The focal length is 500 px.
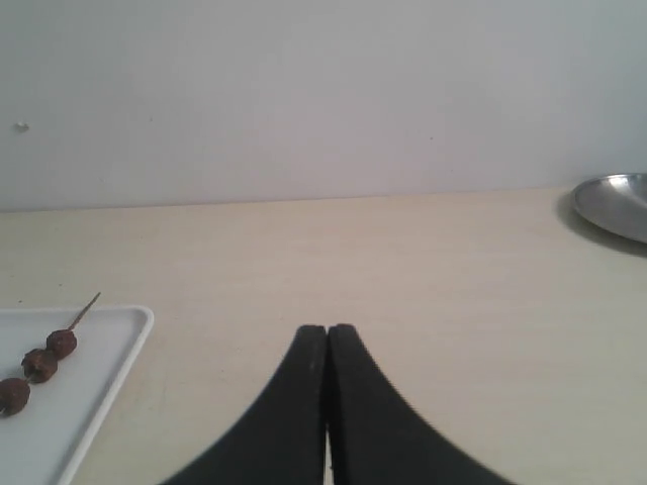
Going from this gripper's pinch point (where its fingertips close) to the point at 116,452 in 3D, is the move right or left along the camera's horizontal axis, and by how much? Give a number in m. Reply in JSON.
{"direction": "left", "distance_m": 0.144}

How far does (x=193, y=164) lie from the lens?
0.693 metres

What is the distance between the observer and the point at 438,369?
39.9cm

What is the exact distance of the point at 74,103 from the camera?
0.662 m

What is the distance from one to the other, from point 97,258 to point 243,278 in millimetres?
193

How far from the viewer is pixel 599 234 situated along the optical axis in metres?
0.570

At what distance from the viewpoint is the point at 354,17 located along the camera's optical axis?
1.940 ft

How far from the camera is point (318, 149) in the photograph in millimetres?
672

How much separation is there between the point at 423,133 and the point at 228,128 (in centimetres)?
25.7

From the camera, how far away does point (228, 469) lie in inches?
2.50

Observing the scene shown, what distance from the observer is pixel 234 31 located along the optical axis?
607 mm

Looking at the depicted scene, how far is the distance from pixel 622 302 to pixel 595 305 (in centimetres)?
2.5

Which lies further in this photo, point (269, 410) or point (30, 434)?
point (30, 434)

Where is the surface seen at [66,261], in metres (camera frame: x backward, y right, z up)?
(-0.595, -0.303, -0.045)

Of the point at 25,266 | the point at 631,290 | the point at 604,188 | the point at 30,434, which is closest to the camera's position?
the point at 30,434

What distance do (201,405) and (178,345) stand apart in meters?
0.079

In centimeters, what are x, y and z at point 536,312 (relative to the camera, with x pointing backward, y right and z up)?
(-45.5, 19.4, -8.2)

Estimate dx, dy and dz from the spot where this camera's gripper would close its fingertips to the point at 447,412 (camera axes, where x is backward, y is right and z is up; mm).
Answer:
(-242, 89, -103)

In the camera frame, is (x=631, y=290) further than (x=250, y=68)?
No

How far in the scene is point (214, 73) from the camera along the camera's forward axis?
0.632 meters

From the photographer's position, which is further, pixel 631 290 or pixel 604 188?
pixel 604 188

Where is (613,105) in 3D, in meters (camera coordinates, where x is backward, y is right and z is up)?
(-0.625, 0.362, 0.146)

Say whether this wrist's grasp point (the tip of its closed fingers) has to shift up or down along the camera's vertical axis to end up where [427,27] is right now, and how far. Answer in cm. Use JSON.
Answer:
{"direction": "up", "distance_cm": 26.4}

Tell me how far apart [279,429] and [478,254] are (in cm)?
50.7

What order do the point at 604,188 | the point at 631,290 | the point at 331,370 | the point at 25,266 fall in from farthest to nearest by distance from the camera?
the point at 604,188 > the point at 25,266 > the point at 631,290 > the point at 331,370

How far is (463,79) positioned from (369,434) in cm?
60.7

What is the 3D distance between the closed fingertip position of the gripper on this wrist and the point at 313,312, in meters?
0.358
